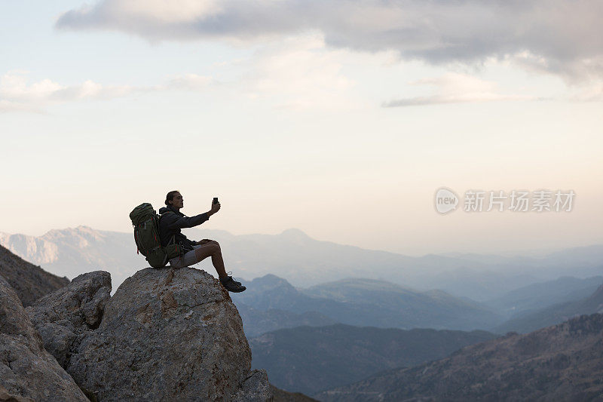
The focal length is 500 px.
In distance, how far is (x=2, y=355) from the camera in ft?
46.5

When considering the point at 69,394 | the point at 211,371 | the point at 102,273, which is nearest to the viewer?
the point at 69,394

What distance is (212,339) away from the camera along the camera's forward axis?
17.8m

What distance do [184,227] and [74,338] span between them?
5603 millimetres

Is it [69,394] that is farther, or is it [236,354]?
[236,354]

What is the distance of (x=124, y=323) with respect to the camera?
18.2 metres

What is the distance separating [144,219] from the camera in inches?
739

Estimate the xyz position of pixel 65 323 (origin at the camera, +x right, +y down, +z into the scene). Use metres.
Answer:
(-8.99, 4.65, 18.94)

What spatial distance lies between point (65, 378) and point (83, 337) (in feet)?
10.2

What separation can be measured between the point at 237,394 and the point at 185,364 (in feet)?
7.44

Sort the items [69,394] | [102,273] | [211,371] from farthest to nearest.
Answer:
[102,273] → [211,371] → [69,394]

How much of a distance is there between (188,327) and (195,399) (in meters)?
2.44

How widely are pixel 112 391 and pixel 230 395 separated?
13.1ft

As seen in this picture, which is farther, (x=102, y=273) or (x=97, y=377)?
(x=102, y=273)

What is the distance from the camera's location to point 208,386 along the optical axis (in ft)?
55.8

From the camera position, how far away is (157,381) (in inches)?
664

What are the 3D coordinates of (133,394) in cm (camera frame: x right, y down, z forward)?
(-569, 655, 1681)

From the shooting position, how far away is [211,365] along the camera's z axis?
1734cm

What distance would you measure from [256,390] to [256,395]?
8.1 inches

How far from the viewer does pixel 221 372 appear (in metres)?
17.6

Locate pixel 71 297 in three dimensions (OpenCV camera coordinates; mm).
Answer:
(-9234, 3882, 20016)

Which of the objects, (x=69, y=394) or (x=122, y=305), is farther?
(x=122, y=305)

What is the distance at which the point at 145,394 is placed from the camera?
16750 millimetres
